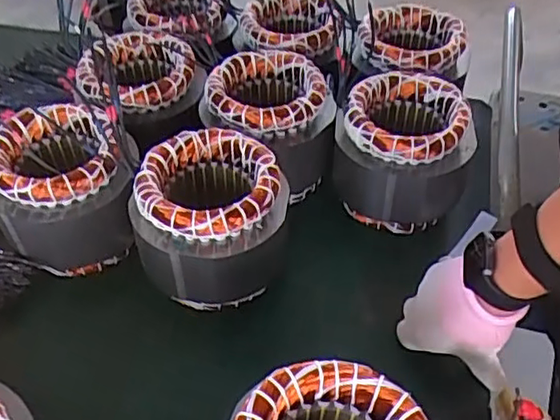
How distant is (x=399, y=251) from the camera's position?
694mm

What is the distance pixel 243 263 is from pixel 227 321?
0.063 metres

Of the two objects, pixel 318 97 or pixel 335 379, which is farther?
pixel 318 97

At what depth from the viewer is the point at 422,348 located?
57.1cm

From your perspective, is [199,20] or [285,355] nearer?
[285,355]

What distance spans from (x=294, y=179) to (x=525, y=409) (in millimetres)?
335

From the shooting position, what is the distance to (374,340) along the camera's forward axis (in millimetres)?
608

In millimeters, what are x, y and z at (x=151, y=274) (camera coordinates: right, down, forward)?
(-126, 63, 602)

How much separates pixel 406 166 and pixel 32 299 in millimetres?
400

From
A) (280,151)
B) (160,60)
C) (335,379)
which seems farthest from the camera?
(160,60)

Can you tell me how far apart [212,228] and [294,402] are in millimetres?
169

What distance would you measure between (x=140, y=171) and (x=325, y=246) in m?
0.222

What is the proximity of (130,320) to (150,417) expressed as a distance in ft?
0.362

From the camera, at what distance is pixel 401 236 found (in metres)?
0.697

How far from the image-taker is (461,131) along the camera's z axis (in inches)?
24.32

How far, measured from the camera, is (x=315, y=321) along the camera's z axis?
61.5cm

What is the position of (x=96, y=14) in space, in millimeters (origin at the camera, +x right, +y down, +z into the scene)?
(-242, -257, 805)

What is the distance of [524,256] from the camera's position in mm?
452

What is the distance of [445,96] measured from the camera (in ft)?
2.208

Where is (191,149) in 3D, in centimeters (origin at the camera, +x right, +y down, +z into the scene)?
(-8.8, -6.0, 60.5)

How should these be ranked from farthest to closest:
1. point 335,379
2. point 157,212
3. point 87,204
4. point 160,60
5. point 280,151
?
point 160,60 → point 280,151 → point 87,204 → point 157,212 → point 335,379

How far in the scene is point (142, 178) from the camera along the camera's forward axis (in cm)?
55.6
